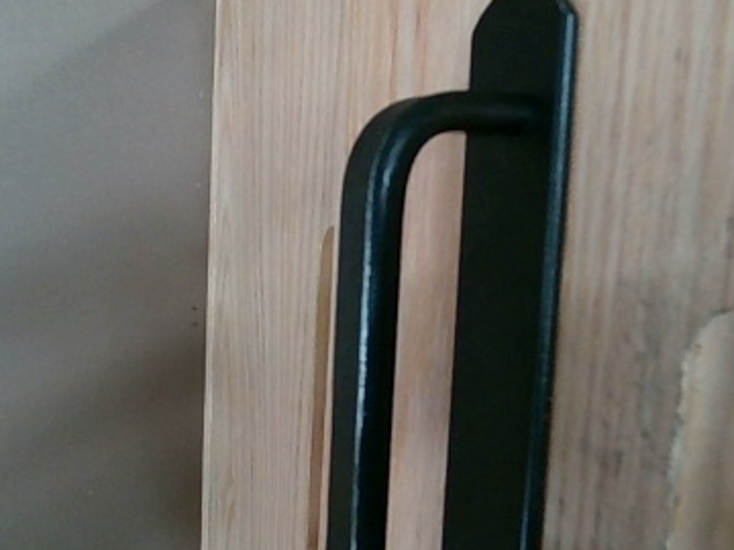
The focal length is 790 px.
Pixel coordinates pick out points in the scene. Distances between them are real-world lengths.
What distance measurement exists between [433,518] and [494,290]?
53mm

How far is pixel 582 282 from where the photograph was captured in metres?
0.134

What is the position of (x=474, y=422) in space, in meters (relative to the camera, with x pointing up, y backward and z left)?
(-0.029, -0.155, -0.021)

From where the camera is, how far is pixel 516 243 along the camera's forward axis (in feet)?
0.474

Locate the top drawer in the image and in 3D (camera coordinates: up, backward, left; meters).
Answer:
(669, 100), at (0.025, -0.119, -0.044)

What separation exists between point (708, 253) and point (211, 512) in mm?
317

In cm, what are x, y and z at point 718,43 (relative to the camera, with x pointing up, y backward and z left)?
(3.1, -11.1, -4.7)

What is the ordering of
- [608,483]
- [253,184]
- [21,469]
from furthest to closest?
[21,469] → [253,184] → [608,483]

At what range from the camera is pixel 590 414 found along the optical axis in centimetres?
13.2

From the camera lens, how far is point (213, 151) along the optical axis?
1.216 ft

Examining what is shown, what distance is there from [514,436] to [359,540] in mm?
33

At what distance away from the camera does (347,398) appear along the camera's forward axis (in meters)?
0.137

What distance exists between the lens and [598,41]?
0.433ft

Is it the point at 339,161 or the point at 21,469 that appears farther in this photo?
the point at 21,469

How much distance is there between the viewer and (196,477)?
1.282ft

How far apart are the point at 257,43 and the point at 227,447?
0.173 meters

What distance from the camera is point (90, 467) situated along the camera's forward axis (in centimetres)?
36.5

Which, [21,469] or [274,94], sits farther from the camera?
[21,469]
